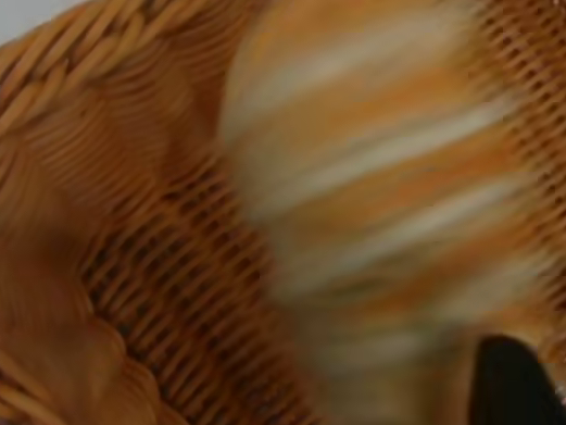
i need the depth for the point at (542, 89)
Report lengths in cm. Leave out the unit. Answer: 30.4
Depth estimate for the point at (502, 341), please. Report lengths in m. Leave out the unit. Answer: 0.118
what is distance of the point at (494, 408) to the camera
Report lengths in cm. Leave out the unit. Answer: 10.3
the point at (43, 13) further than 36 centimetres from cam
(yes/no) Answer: No.
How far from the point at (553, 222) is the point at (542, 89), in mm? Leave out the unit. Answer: 61
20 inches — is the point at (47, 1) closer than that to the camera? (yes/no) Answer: Yes.
